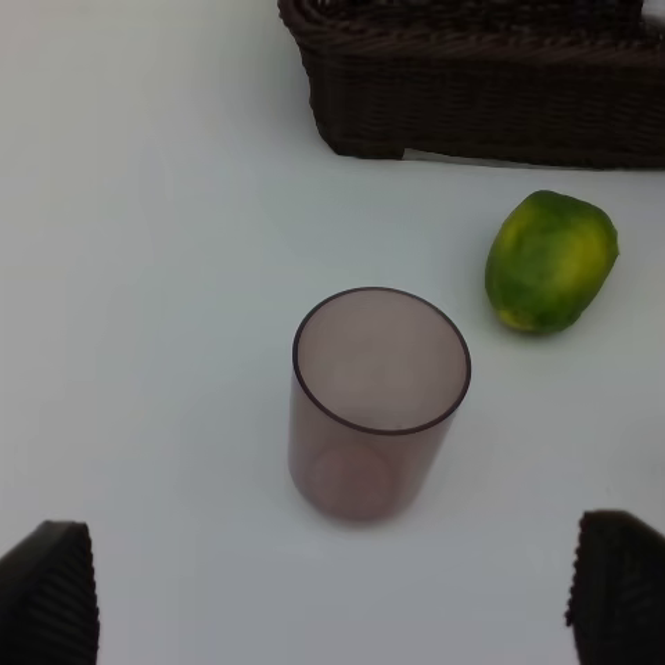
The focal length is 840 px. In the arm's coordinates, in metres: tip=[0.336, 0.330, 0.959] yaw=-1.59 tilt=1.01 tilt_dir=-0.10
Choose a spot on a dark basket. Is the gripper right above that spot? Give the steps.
Dark basket: pixel (536, 82)
Where the gripper would land: below the picture
Offset right in the picture ≈ 0.148 m
Offset up in the picture ≈ 0.341 m
Picture right, in the arm's axes = (cos(yaw), sin(yaw)) = (cos(-1.59), sin(-1.59)) = (-0.019, -1.000)
Picture up, in the arm's axes = (-sin(yaw), cos(yaw)) = (1.000, -0.019)
Move = offset right * picture right + offset up * picture up = 0.148 * (-0.019, -1.000) + 0.341 * (1.000, -0.019) = (0.338, -0.154) m
Goal = tip + move = (0.336, 0.330) + (0.338, -0.154) = (0.674, 0.176) m
Distance to move = sqrt(0.338^2 + (-0.154)^2) = 0.371 m
Lined up (within 0.02 m)? 0.371 >= 0.02, so no
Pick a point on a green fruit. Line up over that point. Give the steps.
Green fruit: pixel (556, 248)
Where the gripper would land: below the picture
Offset right in the picture ≈ 0.147 m
Offset up in the picture ≈ 0.233 m
Picture right, in the arm's axes = (cos(yaw), sin(yaw)) = (cos(-1.59), sin(-1.59)) = (-0.019, -1.000)
Picture up, in the arm's axes = (-sin(yaw), cos(yaw)) = (1.000, -0.019)
Move = offset right * picture right + offset up * picture up = 0.147 * (-0.019, -1.000) + 0.233 * (1.000, -0.019) = (0.230, -0.151) m
Goal = tip + move = (0.336, 0.330) + (0.230, -0.151) = (0.566, 0.179) m
Distance to move = sqrt(0.230^2 + (-0.151)^2) = 0.275 m
Lined up before moving (within 0.02 m)? 0.275 >= 0.02, so no
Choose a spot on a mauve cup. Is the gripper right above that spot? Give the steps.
Mauve cup: pixel (380, 359)
Where the gripper would land: below the picture
Offset right in the picture ≈ 0.051 m
Offset up in the picture ≈ 0.155 m
Picture right, in the arm's axes = (cos(yaw), sin(yaw)) = (cos(-1.59), sin(-1.59)) = (-0.019, -1.000)
Picture up, in the arm's axes = (-sin(yaw), cos(yaw)) = (1.000, -0.019)
Move = offset right * picture right + offset up * picture up = 0.051 * (-0.019, -1.000) + 0.155 * (1.000, -0.019) = (0.154, -0.054) m
Goal = tip + move = (0.336, 0.330) + (0.154, -0.054) = (0.490, 0.276) m
Distance to move = sqrt(0.154^2 + (-0.054)^2) = 0.163 m
Lined up (within 0.02 m)? 0.163 >= 0.02, so no
